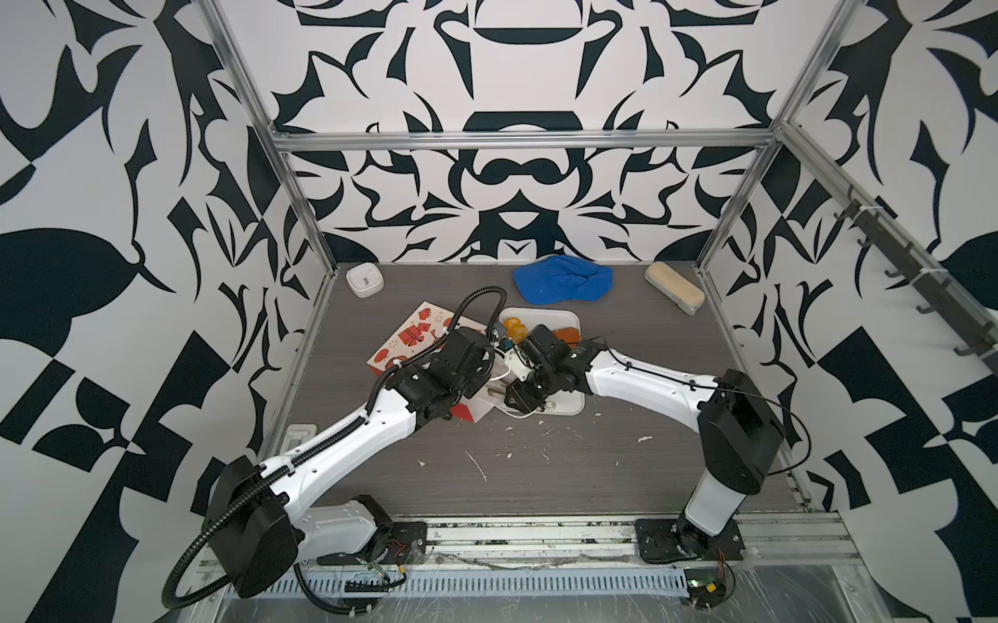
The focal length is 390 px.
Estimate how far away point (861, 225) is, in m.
0.700
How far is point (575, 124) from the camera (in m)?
0.945
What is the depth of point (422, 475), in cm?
84.4
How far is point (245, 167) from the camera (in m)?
0.891
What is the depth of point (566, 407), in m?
0.922
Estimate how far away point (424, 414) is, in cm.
54.9
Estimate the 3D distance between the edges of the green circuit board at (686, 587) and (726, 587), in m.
0.068
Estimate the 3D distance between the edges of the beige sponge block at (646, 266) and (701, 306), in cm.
18.9
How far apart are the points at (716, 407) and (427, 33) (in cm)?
84.3
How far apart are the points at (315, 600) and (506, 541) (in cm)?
35.0
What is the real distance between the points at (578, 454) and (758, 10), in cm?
96.7
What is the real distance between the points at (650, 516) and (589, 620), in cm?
21.9
